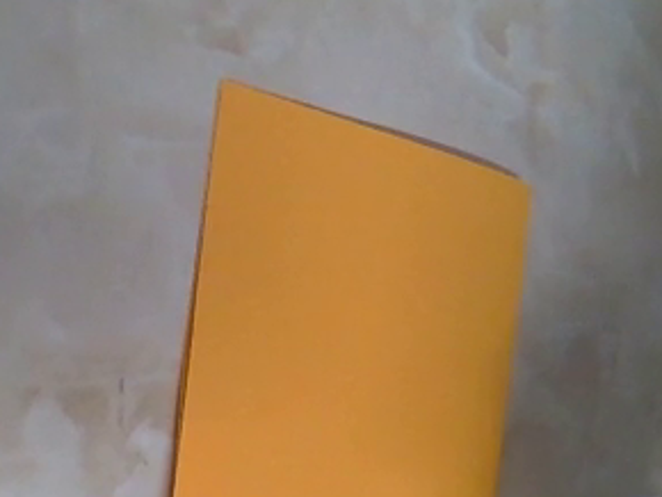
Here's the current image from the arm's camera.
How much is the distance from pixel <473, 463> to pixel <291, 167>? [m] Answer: Approximately 0.093 m.
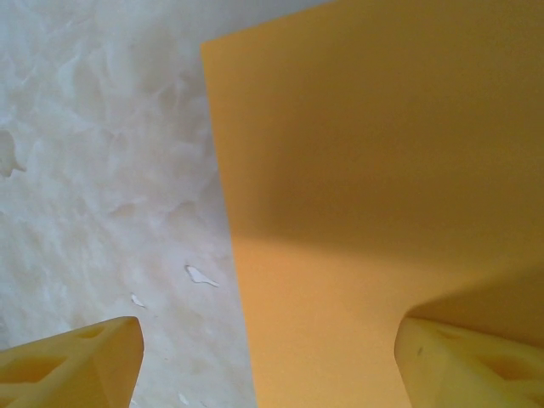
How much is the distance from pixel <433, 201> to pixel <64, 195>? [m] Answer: Approximately 0.177 m.
